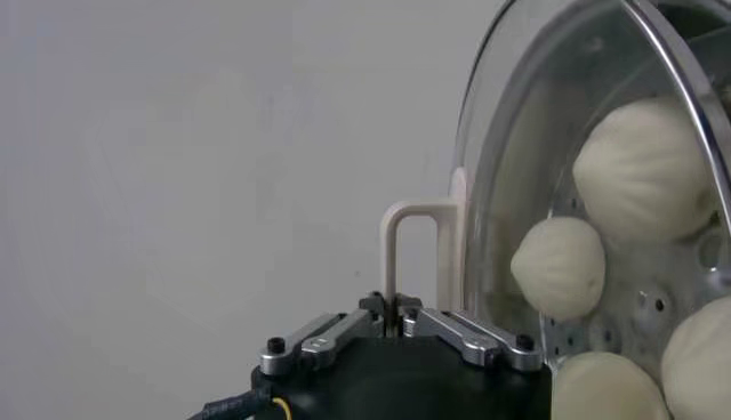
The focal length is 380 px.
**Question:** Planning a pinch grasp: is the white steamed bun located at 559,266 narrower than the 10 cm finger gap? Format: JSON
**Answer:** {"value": true}

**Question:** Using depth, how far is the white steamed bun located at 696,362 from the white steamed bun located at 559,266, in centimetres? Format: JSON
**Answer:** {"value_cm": 13}

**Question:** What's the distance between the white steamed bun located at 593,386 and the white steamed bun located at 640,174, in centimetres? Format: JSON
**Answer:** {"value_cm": 12}

